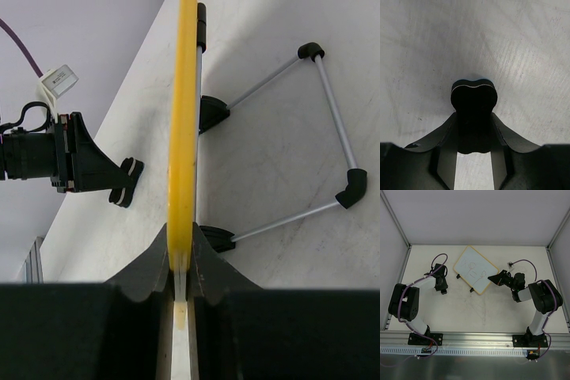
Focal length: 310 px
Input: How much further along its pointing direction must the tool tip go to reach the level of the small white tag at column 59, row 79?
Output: The small white tag at column 59, row 79: 26.8 cm.
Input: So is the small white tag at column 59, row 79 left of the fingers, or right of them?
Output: Pretty sure it's left.
